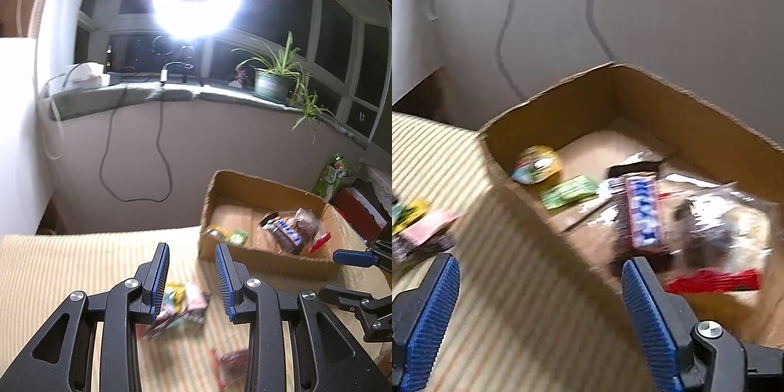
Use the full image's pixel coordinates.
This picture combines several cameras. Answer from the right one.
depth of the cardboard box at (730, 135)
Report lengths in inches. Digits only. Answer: 10.5
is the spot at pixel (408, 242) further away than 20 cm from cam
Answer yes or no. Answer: Yes.
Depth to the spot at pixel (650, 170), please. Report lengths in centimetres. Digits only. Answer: 23.3
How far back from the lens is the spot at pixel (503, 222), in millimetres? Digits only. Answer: 270
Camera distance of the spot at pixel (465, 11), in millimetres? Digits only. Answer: 561
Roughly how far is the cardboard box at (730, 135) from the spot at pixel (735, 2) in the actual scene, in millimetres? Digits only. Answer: 282
